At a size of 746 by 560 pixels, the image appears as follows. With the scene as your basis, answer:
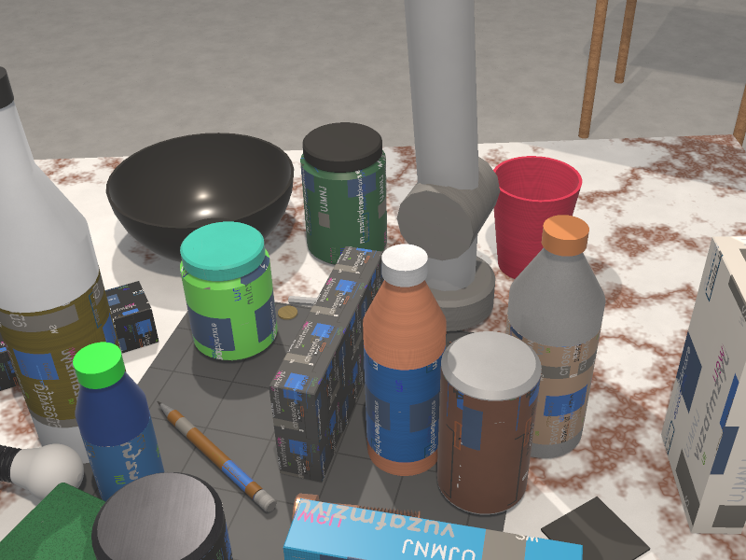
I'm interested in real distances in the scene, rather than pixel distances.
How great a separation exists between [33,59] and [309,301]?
2401mm

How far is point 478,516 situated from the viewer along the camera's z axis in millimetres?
624

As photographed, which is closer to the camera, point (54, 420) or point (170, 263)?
point (54, 420)

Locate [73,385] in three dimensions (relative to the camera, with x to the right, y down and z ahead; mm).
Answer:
(-215, 76, 625)

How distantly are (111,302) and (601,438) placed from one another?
43.1 centimetres

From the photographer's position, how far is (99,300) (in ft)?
2.02

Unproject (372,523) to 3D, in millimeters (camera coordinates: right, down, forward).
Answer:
(0, 157, 565)

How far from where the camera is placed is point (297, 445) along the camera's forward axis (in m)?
0.63

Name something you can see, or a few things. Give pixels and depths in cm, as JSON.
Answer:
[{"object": "box", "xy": [324, 368], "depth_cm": 61.6}, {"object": "coin", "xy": [287, 313], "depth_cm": 80.9}]

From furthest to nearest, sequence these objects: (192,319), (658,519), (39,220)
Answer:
(192,319) > (658,519) > (39,220)

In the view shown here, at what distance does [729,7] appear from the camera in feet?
10.14

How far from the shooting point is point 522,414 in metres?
0.57

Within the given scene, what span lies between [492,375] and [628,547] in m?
0.16

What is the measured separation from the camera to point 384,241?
880mm

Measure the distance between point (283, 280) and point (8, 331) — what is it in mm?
306

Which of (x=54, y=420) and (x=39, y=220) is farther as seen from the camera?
(x=54, y=420)

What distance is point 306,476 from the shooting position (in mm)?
652

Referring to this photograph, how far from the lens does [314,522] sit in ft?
1.86
